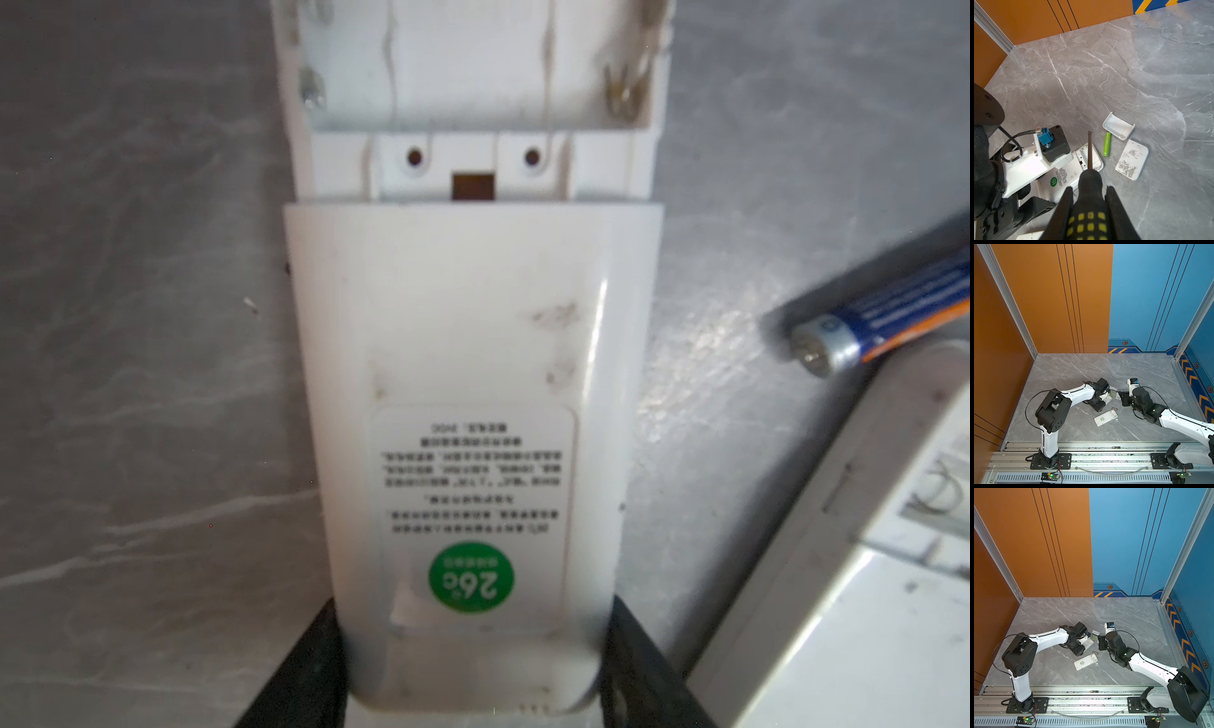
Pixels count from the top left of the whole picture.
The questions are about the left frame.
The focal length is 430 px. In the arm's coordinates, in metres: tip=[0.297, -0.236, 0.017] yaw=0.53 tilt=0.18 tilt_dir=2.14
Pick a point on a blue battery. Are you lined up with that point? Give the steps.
Blue battery: at (944, 285)
Going straight down, the gripper lands at: (470, 624)
Offset right in the image ≈ 0.078 m
Offset up in the image ≈ 0.069 m
Image right, in the arm's axes = (cos(yaw), sin(yaw)) = (cos(0.53), sin(0.53)) = (0.863, 0.506)
Image up, in the arm's axes = (-sin(yaw), cos(yaw)) = (-0.506, 0.863)
Move = offset right × image right + offset up × image up = 0.078 × (0.863, 0.506) + 0.069 × (-0.506, 0.863) = (0.032, 0.099) m
Goal = tip + move = (0.297, -0.236) + (0.032, 0.099) = (0.329, -0.137) m
Distance to move = √(0.032² + 0.099²) = 0.104 m
Lined up (within 0.02 m)? 0.104 ≥ 0.02, so no
